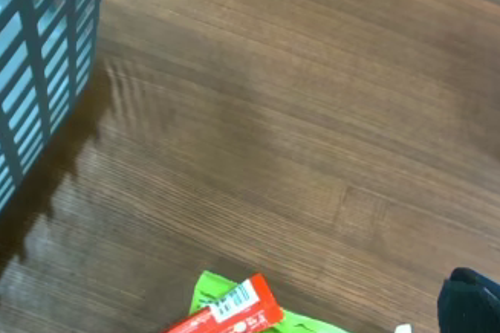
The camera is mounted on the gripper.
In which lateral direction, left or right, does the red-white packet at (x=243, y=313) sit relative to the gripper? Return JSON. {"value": "right"}
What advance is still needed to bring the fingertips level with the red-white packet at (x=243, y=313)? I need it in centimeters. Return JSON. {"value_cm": 17.5}
